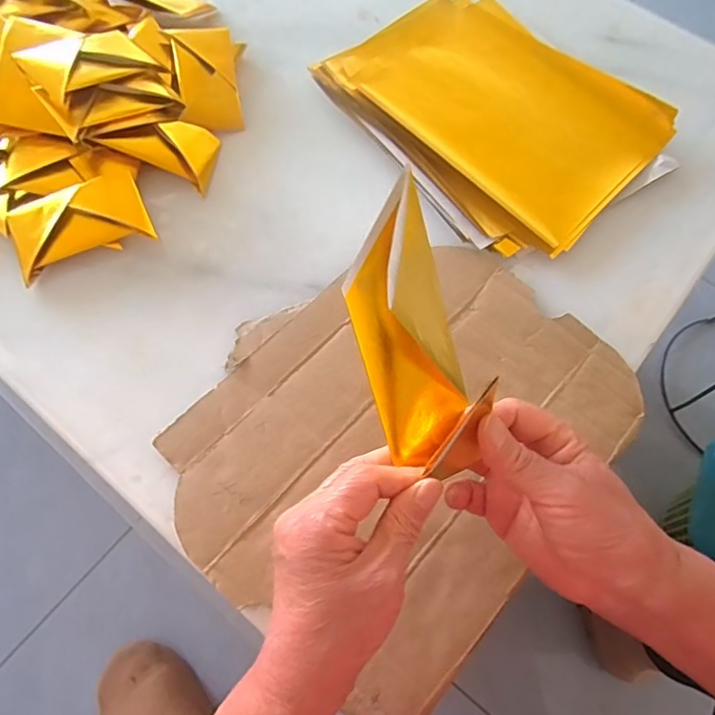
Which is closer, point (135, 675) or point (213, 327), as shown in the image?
point (213, 327)

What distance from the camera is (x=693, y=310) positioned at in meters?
0.94

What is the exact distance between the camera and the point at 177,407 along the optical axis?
40.1 centimetres

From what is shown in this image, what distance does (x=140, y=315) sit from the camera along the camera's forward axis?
1.403ft

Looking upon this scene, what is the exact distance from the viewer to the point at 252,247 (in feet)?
1.47

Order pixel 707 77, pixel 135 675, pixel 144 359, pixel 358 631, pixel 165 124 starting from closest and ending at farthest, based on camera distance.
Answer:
pixel 358 631, pixel 144 359, pixel 165 124, pixel 707 77, pixel 135 675

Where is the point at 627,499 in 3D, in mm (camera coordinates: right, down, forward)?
(140, 74, 282)

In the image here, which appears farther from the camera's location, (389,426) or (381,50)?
(381,50)

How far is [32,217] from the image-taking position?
1.427 ft

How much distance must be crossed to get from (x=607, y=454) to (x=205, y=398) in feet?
0.95

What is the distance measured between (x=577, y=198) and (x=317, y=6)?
0.35 metres

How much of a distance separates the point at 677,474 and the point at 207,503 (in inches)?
30.92

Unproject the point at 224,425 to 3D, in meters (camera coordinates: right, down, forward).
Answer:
(-0.094, 0.048, 0.386)

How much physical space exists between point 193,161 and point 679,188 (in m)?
0.43

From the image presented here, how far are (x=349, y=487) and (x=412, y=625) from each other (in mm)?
135

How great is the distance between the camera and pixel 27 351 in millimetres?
412

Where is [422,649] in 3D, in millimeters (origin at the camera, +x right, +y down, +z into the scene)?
(40, 181, 338)

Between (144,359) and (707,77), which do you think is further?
(707,77)

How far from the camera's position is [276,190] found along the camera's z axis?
467mm

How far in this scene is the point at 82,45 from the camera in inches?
18.43

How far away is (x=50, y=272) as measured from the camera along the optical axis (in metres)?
0.43

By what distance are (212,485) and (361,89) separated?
0.38 metres

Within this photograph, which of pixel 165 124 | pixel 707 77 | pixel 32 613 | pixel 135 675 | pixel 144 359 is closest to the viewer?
pixel 144 359
